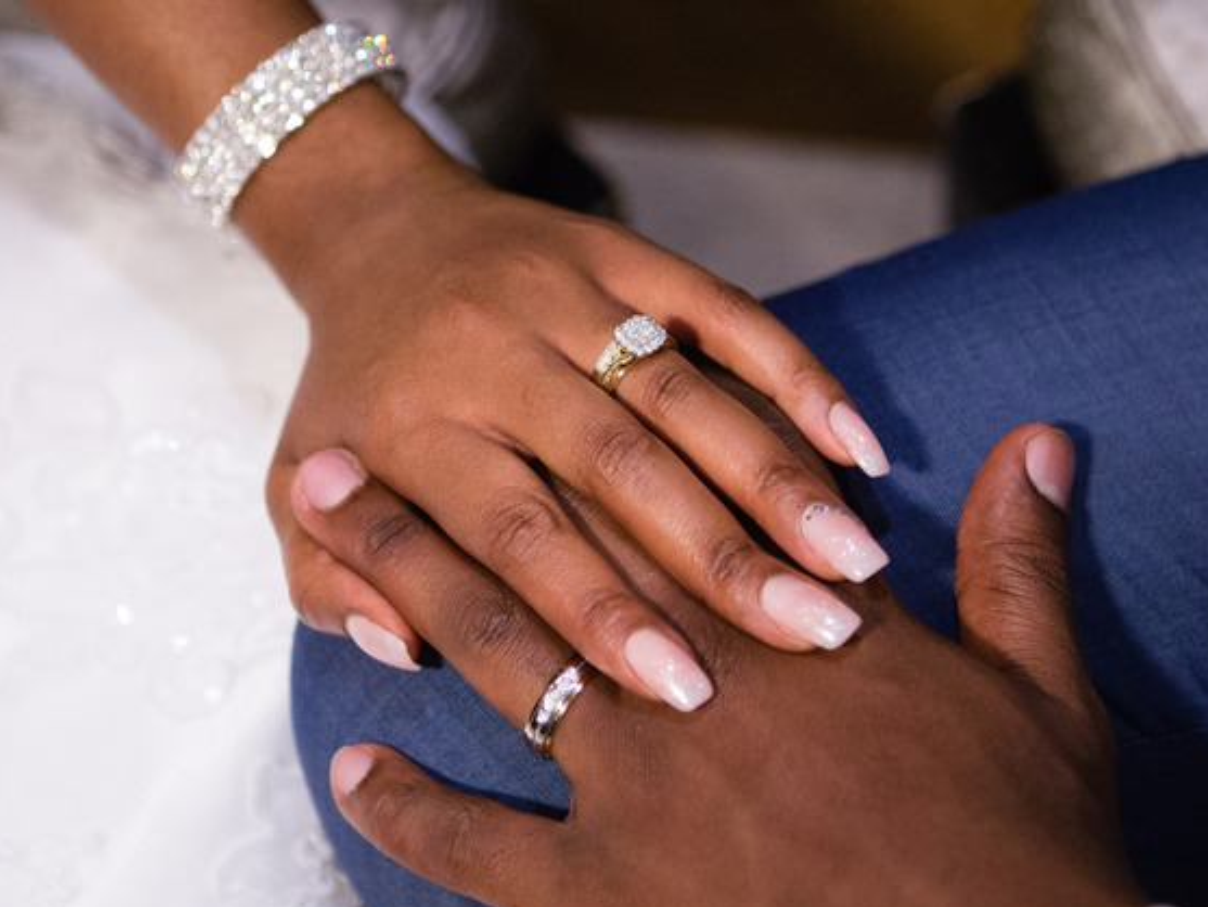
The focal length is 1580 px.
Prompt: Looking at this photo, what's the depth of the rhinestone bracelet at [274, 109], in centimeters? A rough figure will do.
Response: 39 centimeters

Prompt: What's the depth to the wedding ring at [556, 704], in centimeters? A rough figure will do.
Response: 32 centimeters

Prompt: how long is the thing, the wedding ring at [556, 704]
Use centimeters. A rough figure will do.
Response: 2 centimeters

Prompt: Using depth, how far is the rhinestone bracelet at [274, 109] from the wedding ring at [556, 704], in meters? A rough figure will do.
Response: 0.17 meters

